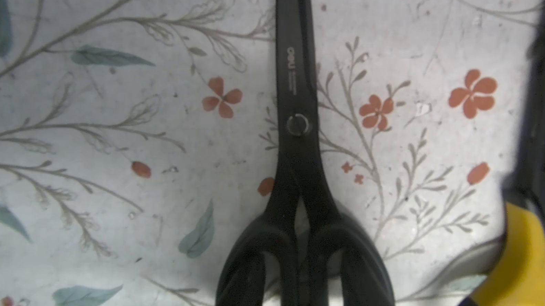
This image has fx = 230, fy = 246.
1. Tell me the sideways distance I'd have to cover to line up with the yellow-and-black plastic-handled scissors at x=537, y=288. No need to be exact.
Looks like 3 in right.
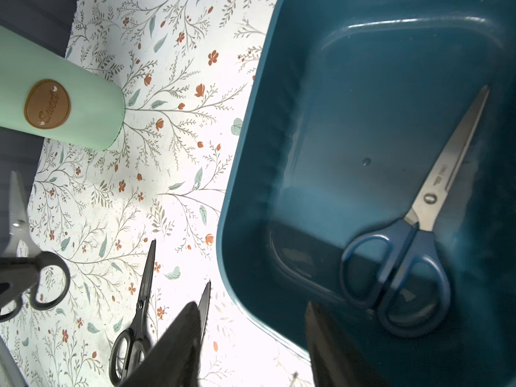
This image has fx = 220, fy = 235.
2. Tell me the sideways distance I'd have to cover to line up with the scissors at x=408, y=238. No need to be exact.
Looks like 4 in right.
